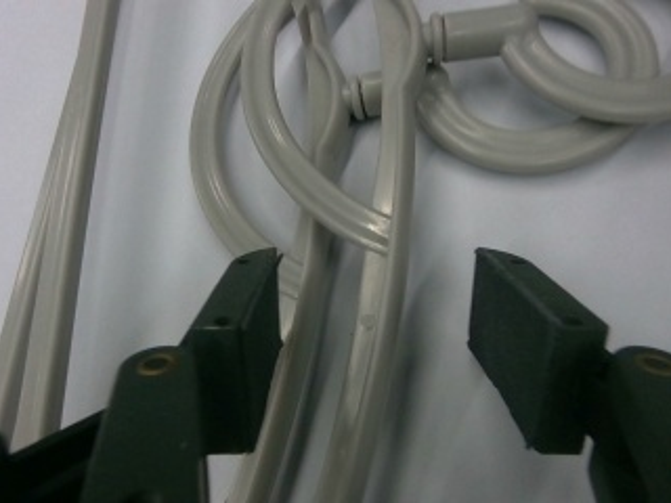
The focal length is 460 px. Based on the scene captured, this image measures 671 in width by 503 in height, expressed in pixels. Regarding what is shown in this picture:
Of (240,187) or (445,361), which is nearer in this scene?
(445,361)

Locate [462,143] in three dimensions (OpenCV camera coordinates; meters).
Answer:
(0.036, -0.031, 0.129)

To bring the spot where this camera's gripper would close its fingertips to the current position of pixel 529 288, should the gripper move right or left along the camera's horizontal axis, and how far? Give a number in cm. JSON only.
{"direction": "right", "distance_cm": 2.2}

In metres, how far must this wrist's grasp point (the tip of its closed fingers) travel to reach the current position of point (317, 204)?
0.024

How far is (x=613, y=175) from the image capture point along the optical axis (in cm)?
12.2

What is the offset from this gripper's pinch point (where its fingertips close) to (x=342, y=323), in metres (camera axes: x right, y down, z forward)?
(-0.009, 0.012, 0.008)

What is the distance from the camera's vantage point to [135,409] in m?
0.057

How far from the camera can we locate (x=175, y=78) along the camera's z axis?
17.5 cm

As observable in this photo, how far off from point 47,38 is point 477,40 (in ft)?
0.621

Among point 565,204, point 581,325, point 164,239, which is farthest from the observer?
point 164,239

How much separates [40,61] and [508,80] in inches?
7.62

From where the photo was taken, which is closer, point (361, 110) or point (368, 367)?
point (368, 367)

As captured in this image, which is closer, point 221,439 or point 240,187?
point 221,439

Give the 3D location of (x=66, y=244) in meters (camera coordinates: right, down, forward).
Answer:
(-0.091, -0.002, 0.154)

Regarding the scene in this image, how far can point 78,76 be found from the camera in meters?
0.185

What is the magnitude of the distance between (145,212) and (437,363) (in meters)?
0.106

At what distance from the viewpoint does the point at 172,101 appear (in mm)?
170

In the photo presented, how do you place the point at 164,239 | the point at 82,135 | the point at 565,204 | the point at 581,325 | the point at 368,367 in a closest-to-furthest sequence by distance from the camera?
the point at 581,325 → the point at 368,367 → the point at 565,204 → the point at 164,239 → the point at 82,135

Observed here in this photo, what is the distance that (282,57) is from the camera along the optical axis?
0.540ft

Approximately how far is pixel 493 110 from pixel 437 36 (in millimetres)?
28

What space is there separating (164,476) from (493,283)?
0.064 meters

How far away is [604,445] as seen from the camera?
64mm

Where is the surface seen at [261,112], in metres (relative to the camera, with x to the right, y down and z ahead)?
(-0.021, -0.039, 0.127)

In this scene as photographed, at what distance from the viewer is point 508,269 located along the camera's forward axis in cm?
8.4

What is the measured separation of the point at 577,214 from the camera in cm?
12.0

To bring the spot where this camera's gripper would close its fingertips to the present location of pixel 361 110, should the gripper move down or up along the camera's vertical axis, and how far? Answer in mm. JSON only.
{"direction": "up", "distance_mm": 51}

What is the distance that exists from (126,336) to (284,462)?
0.215 ft
